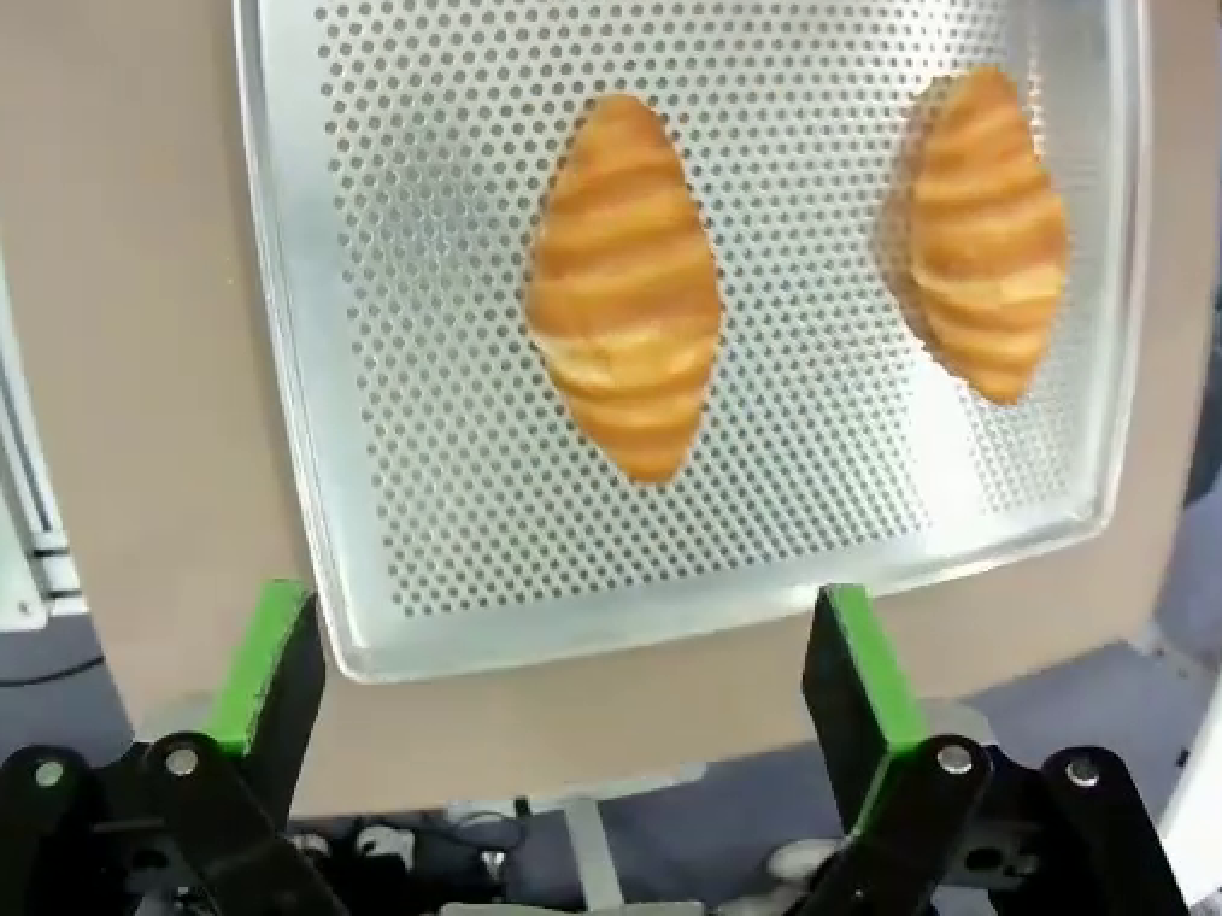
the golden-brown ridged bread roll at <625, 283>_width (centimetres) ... 6.6
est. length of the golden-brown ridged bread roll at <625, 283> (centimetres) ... 12.8
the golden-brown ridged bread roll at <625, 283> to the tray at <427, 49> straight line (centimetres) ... 11.3
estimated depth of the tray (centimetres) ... 30.5
